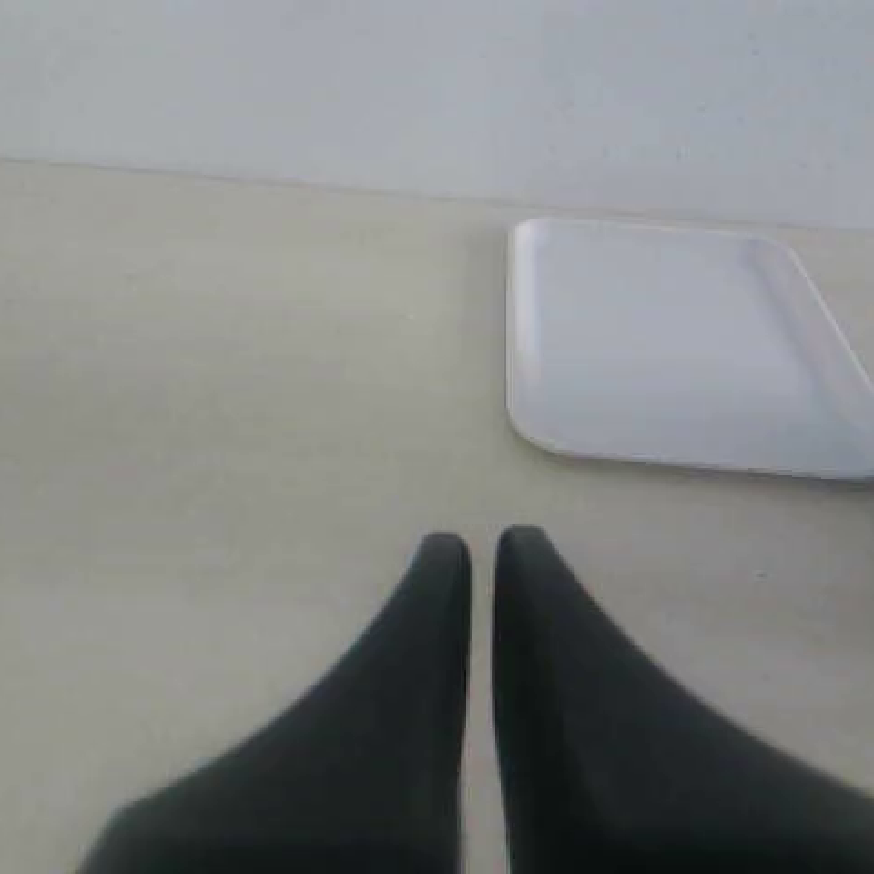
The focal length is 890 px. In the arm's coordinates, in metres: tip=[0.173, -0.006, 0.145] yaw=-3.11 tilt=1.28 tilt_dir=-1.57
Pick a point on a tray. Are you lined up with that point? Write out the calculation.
Tray: pixel (678, 348)
Where the gripper would land if it went straight down: below the image
Gap right in the image ≈ 0.130 m
Gap up in the image ≈ 0.350 m
Image right, in the arm's axes = (cos(yaw), sin(yaw)) = (cos(-3.11), sin(-3.11)) = (-1.000, -0.032)
Image up, in the arm's axes = (-sin(yaw), cos(yaw)) = (0.032, -1.000)
Move = gap right × image right + gap up × image up = 0.130 × (-1.000, -0.032) + 0.350 × (0.032, -1.000) = (-0.119, -0.354) m
New position = tip + move = (0.173, -0.006) + (-0.119, -0.354) = (0.054, -0.360) m
Distance to move = √((-0.119)² + (-0.354)²) = 0.373 m
Lined up (within 0.02 m)? 0.373 ≥ 0.02, so no
